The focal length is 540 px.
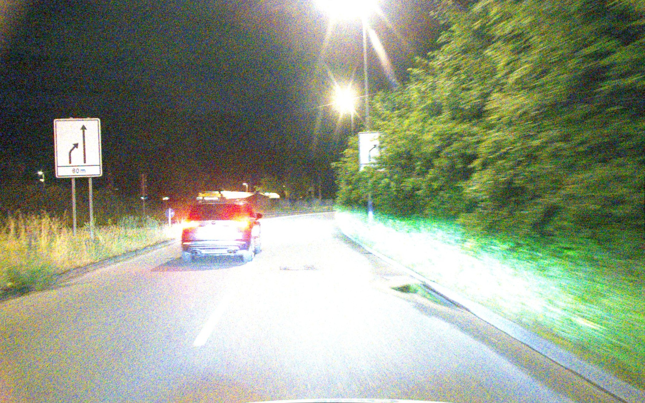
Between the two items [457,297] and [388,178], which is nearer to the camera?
[457,297]

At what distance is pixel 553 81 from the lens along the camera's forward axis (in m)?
9.56

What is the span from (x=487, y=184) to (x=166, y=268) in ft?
25.5

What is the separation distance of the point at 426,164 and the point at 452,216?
1913 mm

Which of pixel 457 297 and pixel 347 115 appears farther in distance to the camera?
pixel 347 115

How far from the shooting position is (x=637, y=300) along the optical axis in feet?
18.5

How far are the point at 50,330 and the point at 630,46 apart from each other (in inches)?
327

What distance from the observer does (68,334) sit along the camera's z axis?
6.43 meters

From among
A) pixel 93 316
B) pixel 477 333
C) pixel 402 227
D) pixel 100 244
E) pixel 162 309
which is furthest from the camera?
pixel 402 227

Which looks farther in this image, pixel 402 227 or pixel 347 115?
pixel 347 115

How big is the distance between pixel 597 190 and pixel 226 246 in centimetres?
836

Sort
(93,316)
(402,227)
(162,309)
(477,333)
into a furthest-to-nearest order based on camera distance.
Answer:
(402,227) → (162,309) → (93,316) → (477,333)

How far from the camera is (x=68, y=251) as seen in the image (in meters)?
12.5

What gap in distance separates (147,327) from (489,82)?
8.90 meters

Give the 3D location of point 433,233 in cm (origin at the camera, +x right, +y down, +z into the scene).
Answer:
(275, 87, 1409)

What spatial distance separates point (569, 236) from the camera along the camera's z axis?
9.11 m

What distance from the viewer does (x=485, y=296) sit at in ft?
24.8

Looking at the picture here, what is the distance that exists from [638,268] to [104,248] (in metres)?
11.6

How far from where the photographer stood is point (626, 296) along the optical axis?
627cm

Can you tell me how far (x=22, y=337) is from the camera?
6.26 metres

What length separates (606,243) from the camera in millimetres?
8246

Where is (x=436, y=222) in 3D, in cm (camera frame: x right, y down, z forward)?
(314, 65, 1563)

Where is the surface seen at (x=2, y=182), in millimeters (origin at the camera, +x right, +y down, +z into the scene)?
(-21956, -996, 36560)
